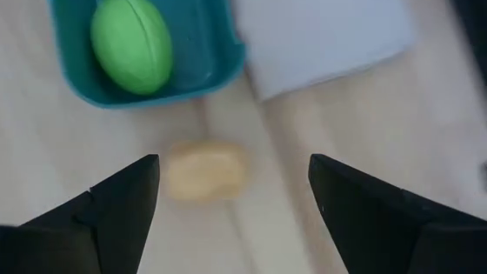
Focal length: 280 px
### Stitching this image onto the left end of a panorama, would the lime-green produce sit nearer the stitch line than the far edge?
no

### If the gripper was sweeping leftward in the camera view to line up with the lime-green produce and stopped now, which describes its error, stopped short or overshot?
stopped short

